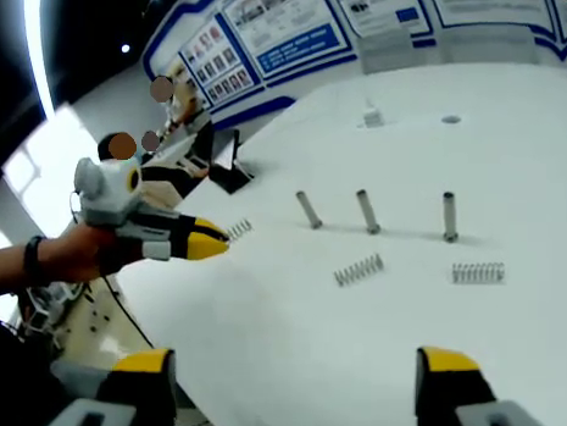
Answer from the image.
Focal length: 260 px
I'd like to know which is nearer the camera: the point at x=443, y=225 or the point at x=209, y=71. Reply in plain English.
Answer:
The point at x=443, y=225 is nearer.
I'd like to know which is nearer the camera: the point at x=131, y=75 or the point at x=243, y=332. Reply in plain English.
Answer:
The point at x=243, y=332 is nearer.
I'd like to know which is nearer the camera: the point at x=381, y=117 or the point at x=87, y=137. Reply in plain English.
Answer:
The point at x=381, y=117 is nearer.
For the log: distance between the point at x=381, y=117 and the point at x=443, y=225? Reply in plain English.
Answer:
The distance is about 1.1 ft.
